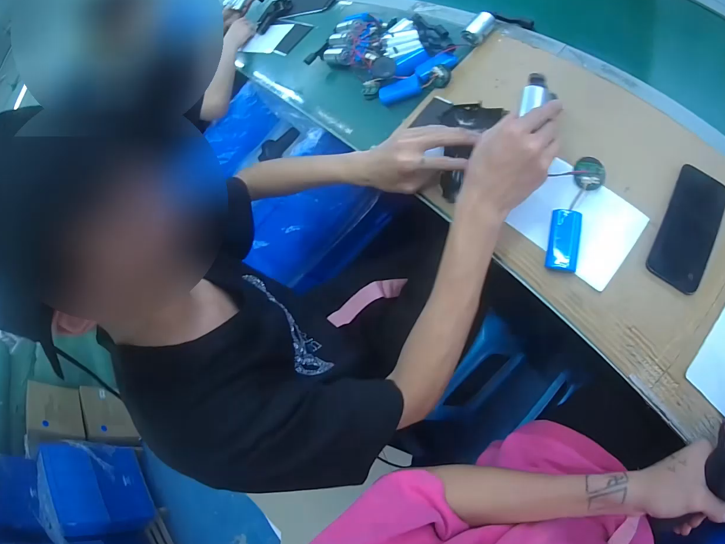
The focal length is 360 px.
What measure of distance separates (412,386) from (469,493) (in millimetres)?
132

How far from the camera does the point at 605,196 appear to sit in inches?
13.12

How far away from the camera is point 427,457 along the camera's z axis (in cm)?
89.7

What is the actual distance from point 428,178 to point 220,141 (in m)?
0.69

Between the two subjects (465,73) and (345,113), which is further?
(345,113)

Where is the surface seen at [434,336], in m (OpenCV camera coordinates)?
(0.073, 0.066, 0.360)

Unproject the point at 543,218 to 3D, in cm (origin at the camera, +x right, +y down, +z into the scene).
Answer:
(20.2, -6.0, 36.7)

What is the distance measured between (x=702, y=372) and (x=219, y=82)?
110.2 cm

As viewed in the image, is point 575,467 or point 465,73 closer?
point 575,467

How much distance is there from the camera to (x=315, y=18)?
74.6cm

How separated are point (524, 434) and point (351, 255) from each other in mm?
631

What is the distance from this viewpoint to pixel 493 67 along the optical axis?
1.476 feet

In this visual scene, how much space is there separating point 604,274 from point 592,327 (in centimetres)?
5.8

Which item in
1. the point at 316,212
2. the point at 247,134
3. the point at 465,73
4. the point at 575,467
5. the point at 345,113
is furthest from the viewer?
the point at 247,134

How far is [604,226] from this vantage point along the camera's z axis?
33.0 cm

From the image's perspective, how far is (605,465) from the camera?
33.1 centimetres

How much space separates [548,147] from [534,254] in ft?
0.40

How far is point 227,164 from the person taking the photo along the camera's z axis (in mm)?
965

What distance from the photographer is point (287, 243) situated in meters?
0.77

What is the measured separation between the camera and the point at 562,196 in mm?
358

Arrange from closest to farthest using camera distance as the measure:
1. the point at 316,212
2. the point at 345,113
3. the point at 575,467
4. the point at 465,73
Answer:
1. the point at 575,467
2. the point at 465,73
3. the point at 345,113
4. the point at 316,212

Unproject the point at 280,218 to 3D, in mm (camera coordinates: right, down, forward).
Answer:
(-168, -110, 725)
